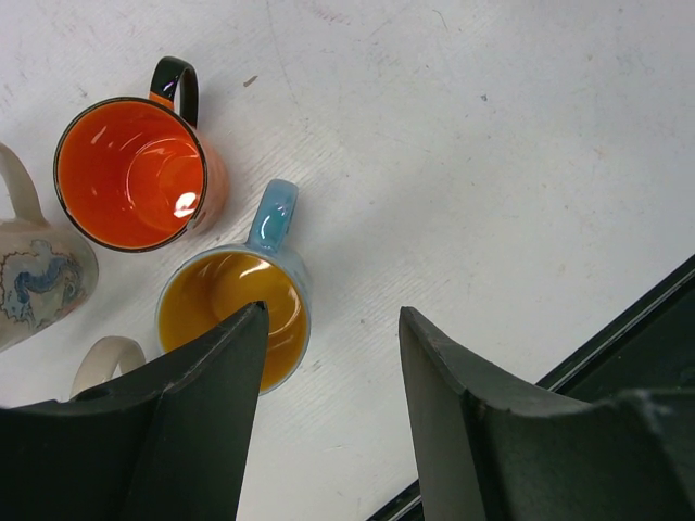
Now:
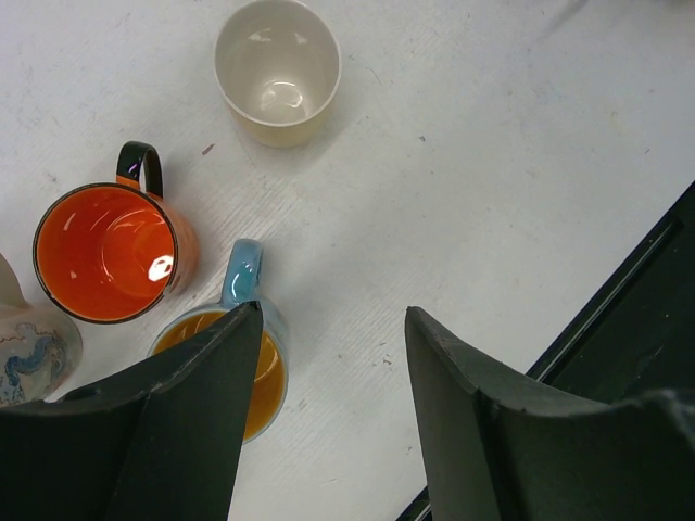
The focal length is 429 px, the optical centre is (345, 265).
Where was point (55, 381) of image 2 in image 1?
[67, 305]
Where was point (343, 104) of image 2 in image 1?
[403, 49]
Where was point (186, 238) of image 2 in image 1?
[216, 174]
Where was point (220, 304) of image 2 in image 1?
[247, 245]
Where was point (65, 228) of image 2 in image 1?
[93, 141]
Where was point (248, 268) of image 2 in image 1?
[280, 211]
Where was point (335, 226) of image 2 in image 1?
[375, 182]
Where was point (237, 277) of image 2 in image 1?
[267, 219]
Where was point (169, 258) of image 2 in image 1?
[197, 195]
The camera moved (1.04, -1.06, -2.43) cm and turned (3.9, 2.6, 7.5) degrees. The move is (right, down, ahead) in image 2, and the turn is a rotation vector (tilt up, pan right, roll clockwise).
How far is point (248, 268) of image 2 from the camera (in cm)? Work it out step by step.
Same point in image 1: (280, 211)
Lens distortion: small
Without the rotation = (280, 211) rotated by (-3.9, -2.6, -7.5) degrees = (256, 250)
Parallax in y = 250 − 268 = -18 px
Pixels from centre = 250 − 265 = -15 px
Depth = (focal length × move down − pixels from centre × move ahead) / parallax = (429 × (-1.06) − (-15) × (-2.43)) / (-18) = (-454.74 − 36.45) / (-18) = -491.19 / (-18) = 27.3 cm
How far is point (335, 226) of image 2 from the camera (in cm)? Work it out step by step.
Same point in image 1: (375, 182)
Lens distortion: small
Without the rotation = (375, 182) rotated by (-3.9, -2.6, -7.5) degrees = (346, 210)
Parallax in y = 210 − 226 = -16 px
Pixels from centre = 210 − 265 = -55 px
Depth = (focal length × move down − pixels from centre × move ahead) / parallax = (429 × (-1.06) − (-55) × (-2.43)) / (-16) = (-454.74 − 133.65) / (-16) = -588.39 / (-16) = 36.8 cm
